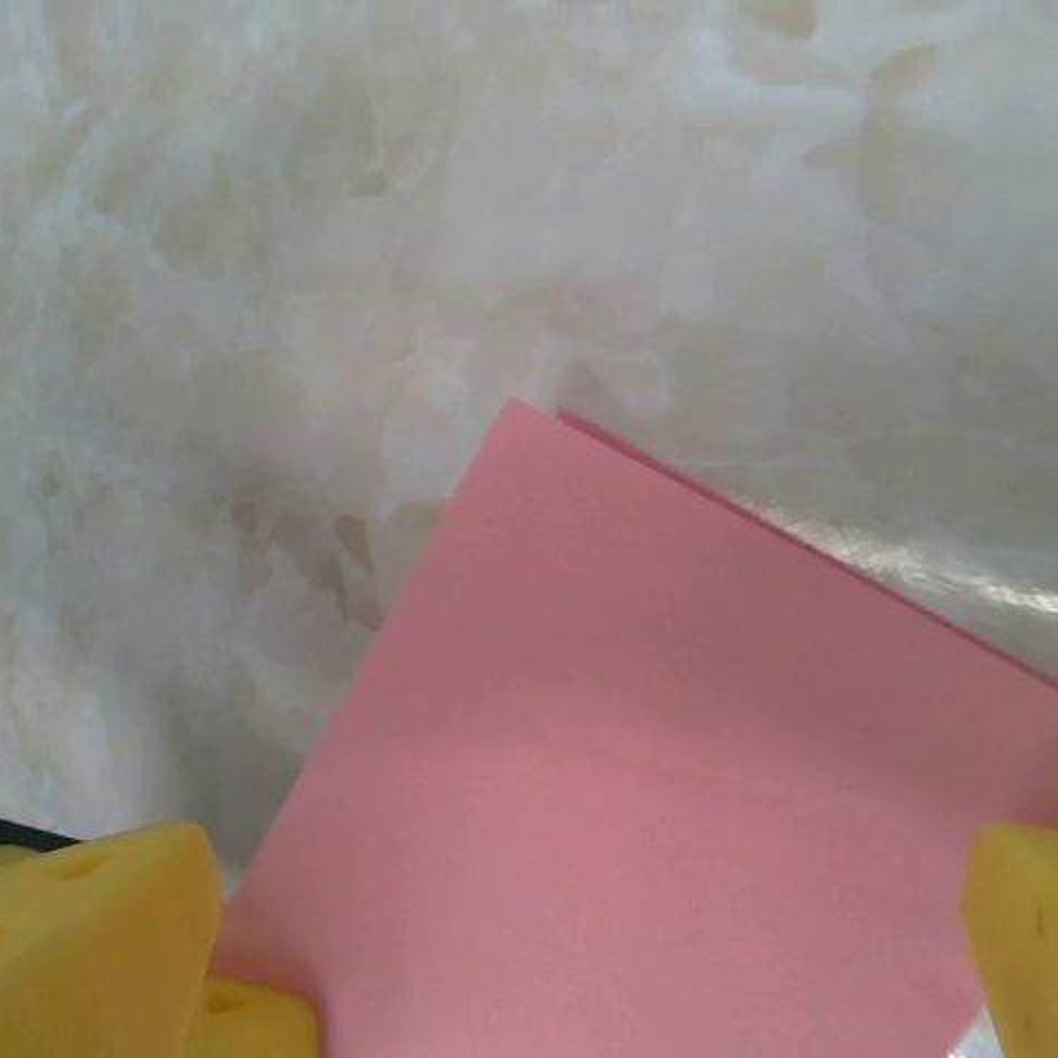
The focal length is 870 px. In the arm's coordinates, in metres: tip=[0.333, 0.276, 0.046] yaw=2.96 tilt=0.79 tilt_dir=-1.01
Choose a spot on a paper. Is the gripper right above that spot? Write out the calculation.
Paper: pixel (646, 787)
Spot straight below the gripper: (720, 814)
Error right in the image ≈ -0.011 m
Error up in the image ≈ 0.002 m
Image right, in the arm's axes = (cos(yaw), sin(yaw)) = (cos(2.96), sin(2.96)) = (-0.984, 0.181)
Image up, in the arm's axes = (-sin(yaw), cos(yaw)) = (-0.181, -0.984)
Move = error right × image right + error up × image up = -0.011 × (-0.984, 0.181) + 0.002 × (-0.181, -0.984) = (0.010, -0.004) m
Goal = tip + move = (0.333, 0.276) + (0.010, -0.004) = (0.343, 0.272) m
Length of the move = √(0.010² + (-0.004)²) = 0.011 m
Lined up (within 0.02 m)? 0.011 < 0.02, so yes
